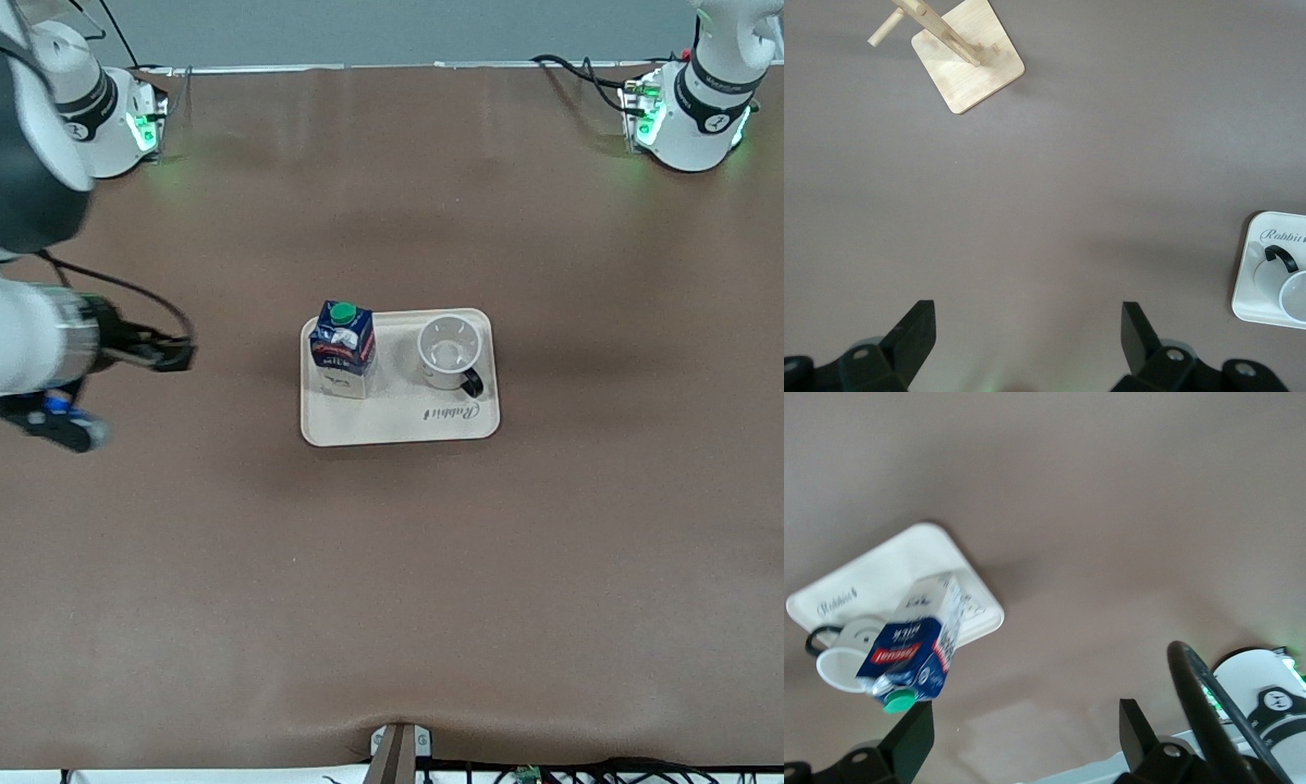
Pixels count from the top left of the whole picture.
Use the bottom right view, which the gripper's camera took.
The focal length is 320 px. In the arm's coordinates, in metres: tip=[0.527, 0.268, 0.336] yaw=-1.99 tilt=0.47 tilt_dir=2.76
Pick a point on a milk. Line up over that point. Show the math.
Milk: at (915, 649)
Where the gripper would land: (1030, 499)
Error right in the image: about -0.136 m
Error up in the image: about -0.117 m
Image right, in the arm's axes = (cos(yaw), sin(yaw)) = (cos(-1.99), sin(-1.99)) = (-0.407, -0.913)
Image up, in the arm's axes = (-sin(yaw), cos(yaw)) = (0.913, -0.407)
Move = error right * image right + error up * image up = -0.136 * (-0.407, -0.913) + (-0.117) * (0.913, -0.407) = (-0.051, 0.172) m
New position = tip + move = (0.527, 0.268) + (-0.051, 0.172) = (0.476, 0.440) m
Distance to move = sqrt((-0.051)^2 + 0.172^2) = 0.179 m
Lined up to begin with (within 0.02 m)? 0.179 >= 0.02, so no
